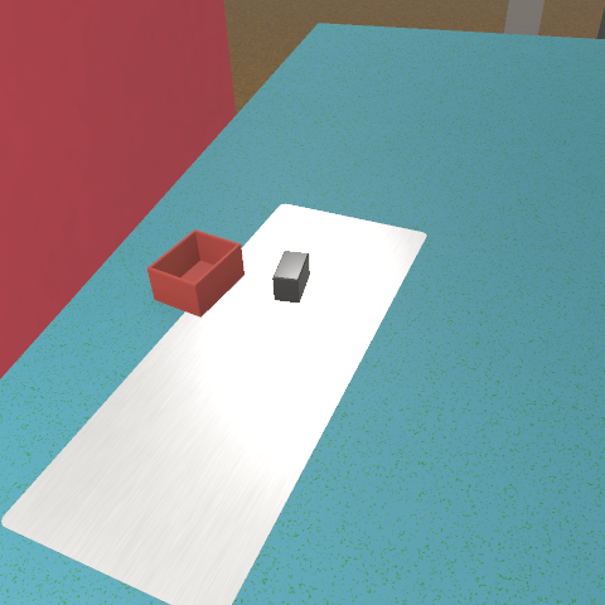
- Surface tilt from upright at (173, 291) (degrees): 0°
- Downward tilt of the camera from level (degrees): 40°
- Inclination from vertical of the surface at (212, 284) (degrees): 0°
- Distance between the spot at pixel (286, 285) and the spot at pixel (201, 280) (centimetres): 9.9 cm
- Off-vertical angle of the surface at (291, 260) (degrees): 90°
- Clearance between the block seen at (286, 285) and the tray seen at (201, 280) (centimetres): 5.0 cm
